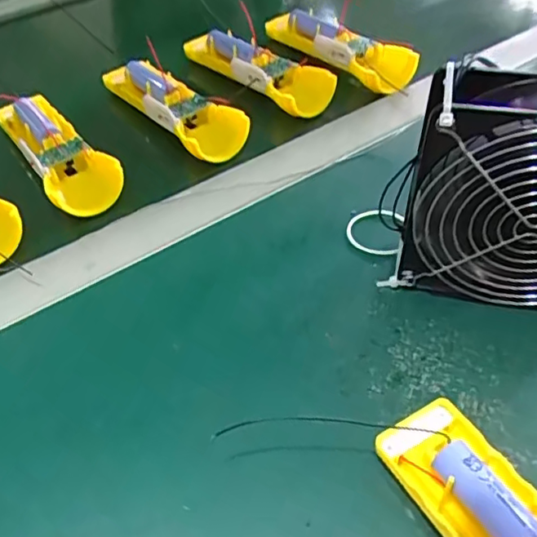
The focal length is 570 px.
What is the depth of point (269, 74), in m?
0.494
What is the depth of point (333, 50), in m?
0.518
